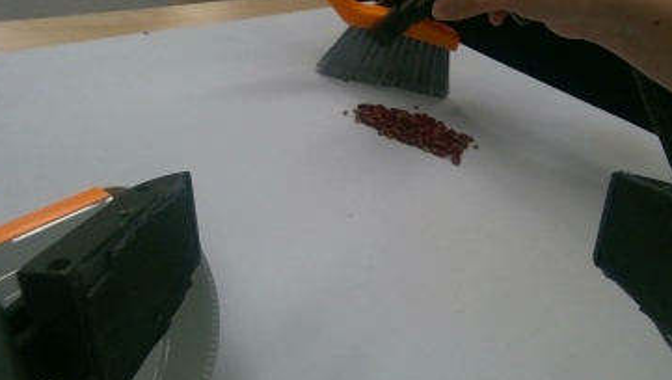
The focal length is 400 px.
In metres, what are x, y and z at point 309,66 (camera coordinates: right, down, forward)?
(-0.027, -0.129, 0.416)

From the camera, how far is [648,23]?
0.901 feet

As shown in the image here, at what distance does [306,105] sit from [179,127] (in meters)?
0.110

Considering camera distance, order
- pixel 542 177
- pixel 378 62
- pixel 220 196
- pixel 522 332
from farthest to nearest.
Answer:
1. pixel 378 62
2. pixel 542 177
3. pixel 220 196
4. pixel 522 332

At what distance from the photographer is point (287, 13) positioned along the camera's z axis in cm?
52.6

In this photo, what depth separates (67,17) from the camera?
412 millimetres

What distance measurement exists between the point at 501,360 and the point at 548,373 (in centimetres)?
2.5

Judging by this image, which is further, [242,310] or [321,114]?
[321,114]

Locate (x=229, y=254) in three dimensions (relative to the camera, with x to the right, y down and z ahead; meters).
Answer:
(-0.056, 0.034, 0.217)

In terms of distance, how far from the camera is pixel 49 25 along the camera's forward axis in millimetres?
391

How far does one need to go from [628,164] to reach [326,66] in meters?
0.334

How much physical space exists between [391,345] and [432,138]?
20.7cm

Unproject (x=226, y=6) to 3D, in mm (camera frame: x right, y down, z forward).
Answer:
(-142, -238, 520)

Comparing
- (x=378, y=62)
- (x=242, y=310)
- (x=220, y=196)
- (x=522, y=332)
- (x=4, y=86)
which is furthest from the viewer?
(x=378, y=62)

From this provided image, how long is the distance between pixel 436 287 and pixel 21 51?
14.05 inches

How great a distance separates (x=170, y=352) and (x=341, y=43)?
36.8 cm

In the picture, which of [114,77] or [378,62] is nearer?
[114,77]

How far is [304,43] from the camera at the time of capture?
0.459m

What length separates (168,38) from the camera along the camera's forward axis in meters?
0.394

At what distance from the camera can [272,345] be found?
185 mm

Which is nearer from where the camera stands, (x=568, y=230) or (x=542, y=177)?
(x=568, y=230)

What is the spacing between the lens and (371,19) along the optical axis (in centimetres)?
36.1

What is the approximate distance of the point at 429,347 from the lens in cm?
20.1
